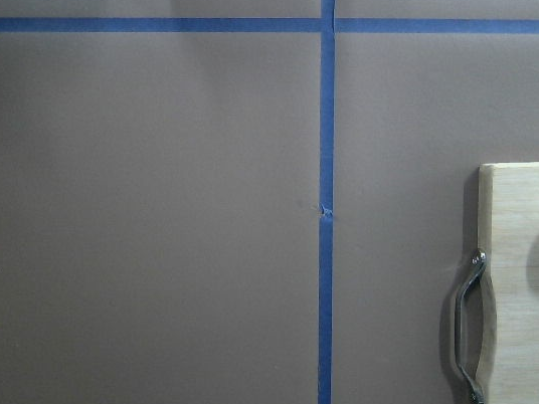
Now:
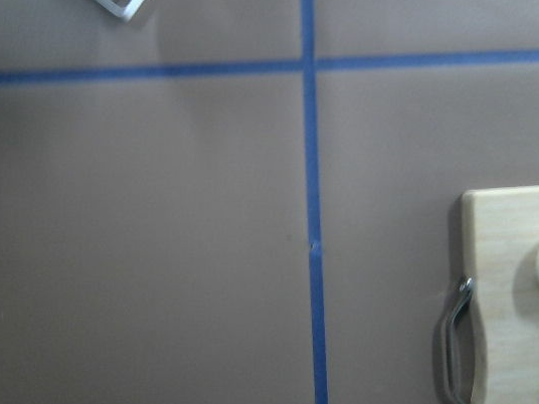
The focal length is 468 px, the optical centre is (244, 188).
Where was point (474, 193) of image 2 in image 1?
[492, 165]
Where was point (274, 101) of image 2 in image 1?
[290, 60]
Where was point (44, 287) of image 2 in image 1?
[44, 247]
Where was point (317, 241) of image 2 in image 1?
[328, 208]
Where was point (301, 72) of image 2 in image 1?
[319, 32]
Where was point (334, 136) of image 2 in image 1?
[351, 100]
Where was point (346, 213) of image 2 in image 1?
[360, 181]
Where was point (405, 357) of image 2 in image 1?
[413, 329]
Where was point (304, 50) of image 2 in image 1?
[323, 9]
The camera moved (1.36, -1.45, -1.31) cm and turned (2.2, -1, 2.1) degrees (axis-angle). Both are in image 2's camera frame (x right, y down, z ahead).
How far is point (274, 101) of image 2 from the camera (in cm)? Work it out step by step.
In image 1: (290, 60)
Lens distortion: small
With the camera's turn undone = (290, 60) rotated by (-2.2, 1, -2.1) degrees = (293, 77)
Disparity in y = 77 − 101 = -24 px
Pixels from centre = 77 − 188 = -111 px
Depth = (focal length × move down − pixels from centre × move ahead) ÷ disparity = (468 × (-1.45) − (-111) × (-1.31)) ÷ (-24) = (-678.6 − 145.41) ÷ (-24) = -824.01 ÷ (-24) = 34.3 cm
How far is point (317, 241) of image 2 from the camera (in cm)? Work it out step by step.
In image 1: (328, 208)
Lens distortion: small
With the camera's turn undone = (328, 208) rotated by (-2.2, 1, -2.1) degrees = (338, 223)
Disparity in x = 338 − 317 = 21 px
Pixels from centre = 338 − 244 = 94 px
Depth = (focal length × move right − pixels from centre × move ahead) ÷ disparity = (468 × 1.36 − 94 × (-1.31)) ÷ 21 = (636.48 − (-123.14)) ÷ 21 = 759.62 ÷ 21 = 36.2 cm
